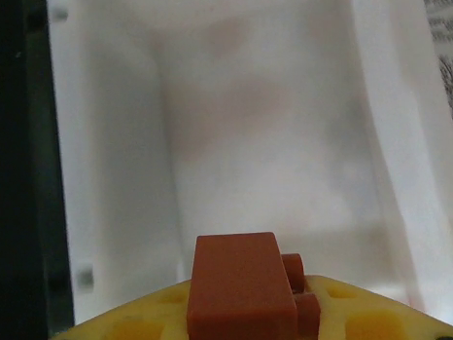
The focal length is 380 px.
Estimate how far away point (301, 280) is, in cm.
8.6
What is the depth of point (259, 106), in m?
0.19
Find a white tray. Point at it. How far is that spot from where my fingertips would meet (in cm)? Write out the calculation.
Where the fingertips would meet: at (253, 297), depth ~ 9.3 cm
White tray: at (249, 85), depth ~ 19.4 cm
Ahead = object depth - fingertip depth = 19.4 - 9.3 = 10.1 cm
Right of the fingertips ~ -0.1 cm
Down from the fingertips ~ -7.0 cm
Total distance = sqrt(ahead**2 + right**2 + down**2) = sqrt(10.1**2 + (-0.1)**2 + (-7.0)**2) = 12.3 cm
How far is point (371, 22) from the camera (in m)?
0.14
